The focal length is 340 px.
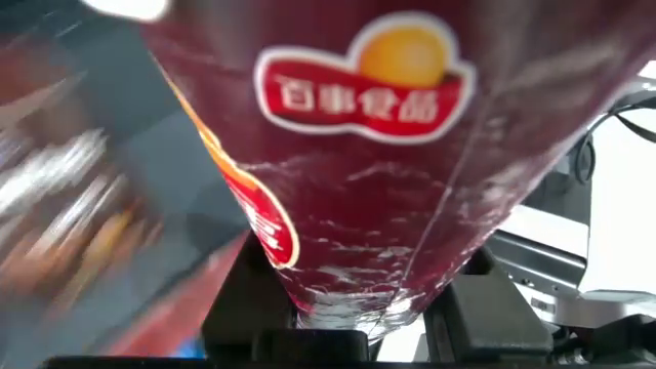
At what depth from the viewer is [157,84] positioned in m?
0.346
